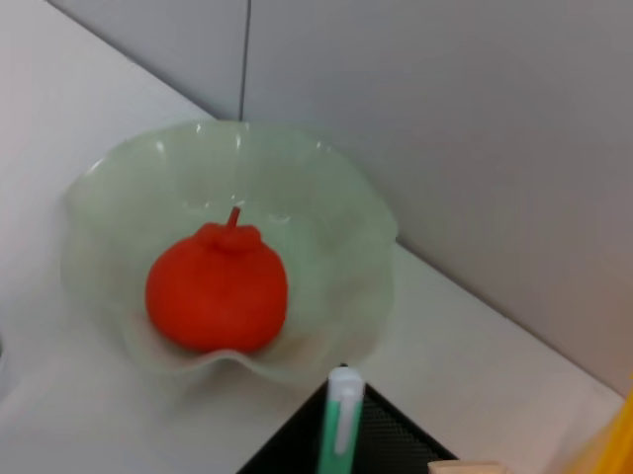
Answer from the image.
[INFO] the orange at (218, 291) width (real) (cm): 8.3
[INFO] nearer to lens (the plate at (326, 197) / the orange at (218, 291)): orange
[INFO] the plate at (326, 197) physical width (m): 0.209
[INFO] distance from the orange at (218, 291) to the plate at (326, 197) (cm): 13.3
